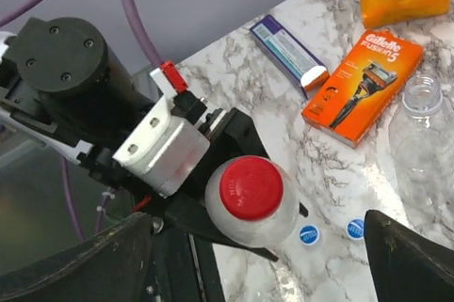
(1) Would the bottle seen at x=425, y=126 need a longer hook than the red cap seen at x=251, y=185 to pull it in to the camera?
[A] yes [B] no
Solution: [A] yes
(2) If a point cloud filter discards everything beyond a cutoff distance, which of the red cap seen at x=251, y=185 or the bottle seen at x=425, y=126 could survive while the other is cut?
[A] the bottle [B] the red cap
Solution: [B] the red cap
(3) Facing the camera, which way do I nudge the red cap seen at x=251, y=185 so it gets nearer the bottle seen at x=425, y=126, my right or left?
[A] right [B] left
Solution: [B] left
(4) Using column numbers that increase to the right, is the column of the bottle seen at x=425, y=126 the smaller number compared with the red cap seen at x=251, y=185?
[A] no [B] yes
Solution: [A] no
